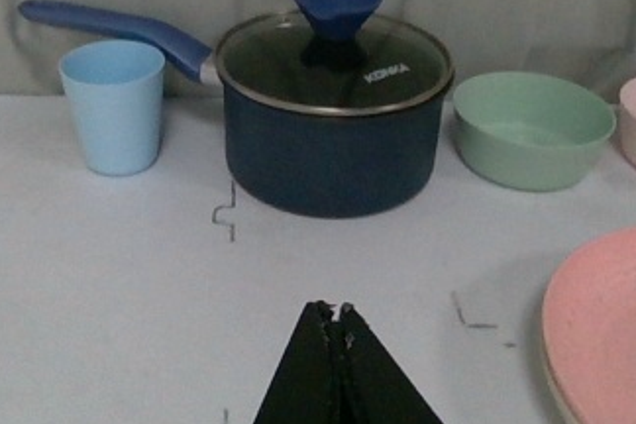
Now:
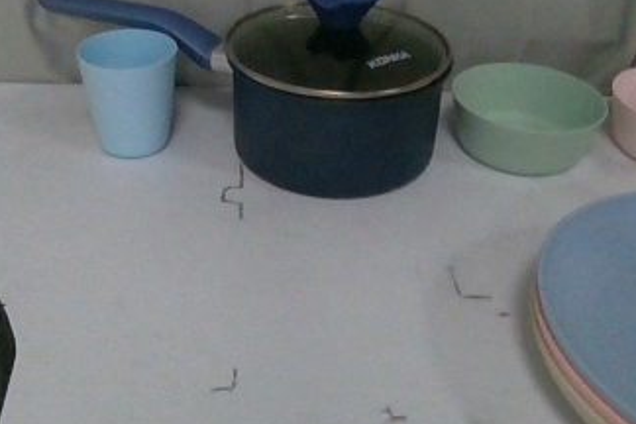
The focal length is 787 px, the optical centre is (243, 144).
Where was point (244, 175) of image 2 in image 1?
[236, 193]
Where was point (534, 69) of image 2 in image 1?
[538, 78]
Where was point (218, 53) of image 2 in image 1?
[208, 66]
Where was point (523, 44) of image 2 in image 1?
[526, 52]
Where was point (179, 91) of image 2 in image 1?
[168, 103]
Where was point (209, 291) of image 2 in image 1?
[198, 321]
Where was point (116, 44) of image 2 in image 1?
[101, 57]
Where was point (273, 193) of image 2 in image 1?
[267, 213]
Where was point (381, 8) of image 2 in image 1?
[379, 16]
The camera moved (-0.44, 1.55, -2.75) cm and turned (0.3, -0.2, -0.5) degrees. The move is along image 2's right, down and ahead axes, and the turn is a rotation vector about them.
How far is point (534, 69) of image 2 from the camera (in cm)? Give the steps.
Same point in image 1: (538, 78)
Lens distortion: small
Without the rotation = (538, 78) rotated by (-0.3, 0.2, 0.5) degrees = (542, 85)
Disparity in y = 85 - 69 = 16 px
Pixels from centre = 85 - 144 = -59 px
Depth = (focal length * move down - pixels from centre * move ahead) / disparity = (787 * 1.55 - (-59) * (-2.75)) / 16 = (1219.85 - 162.25) / 16 = 1057.6 / 16 = 66.1 cm
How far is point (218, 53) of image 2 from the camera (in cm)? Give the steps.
Same point in image 1: (208, 66)
Lens distortion: small
Without the rotation = (208, 66) rotated by (-0.3, 0.2, 0.5) degrees = (211, 70)
Disparity in y = 70 - 53 = 17 px
Pixels from centre = 70 - 144 = -74 px
Depth = (focal length * move down - pixels from centre * move ahead) / disparity = (787 * 1.55 - (-74) * (-2.75)) / 17 = (1219.85 - 203.5) / 17 = 1016.35 / 17 = 59.8 cm
